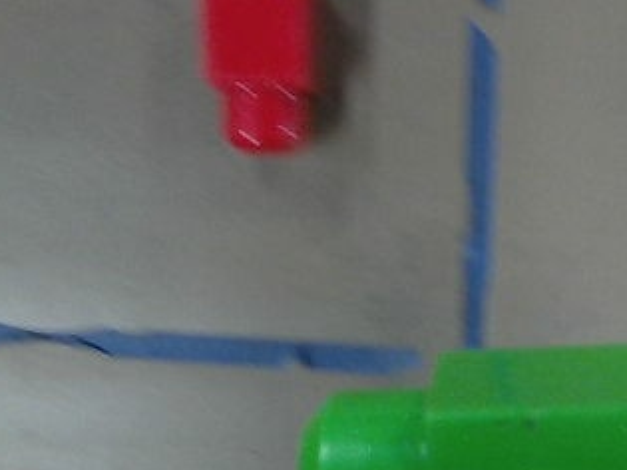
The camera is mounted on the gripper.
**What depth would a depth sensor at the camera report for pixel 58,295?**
The range from the camera to pixel 58,295 is 35.0cm.

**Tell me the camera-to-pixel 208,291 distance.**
From the lens, pixel 208,291 is about 34.2cm away.

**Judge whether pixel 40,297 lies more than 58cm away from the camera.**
nope

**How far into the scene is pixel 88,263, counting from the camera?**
Pixel 88,263 has a depth from the camera of 34.8cm.

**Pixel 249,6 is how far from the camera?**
The range from the camera to pixel 249,6 is 29.7cm.

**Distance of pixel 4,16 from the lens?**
Pixel 4,16 sits 35.0cm from the camera.

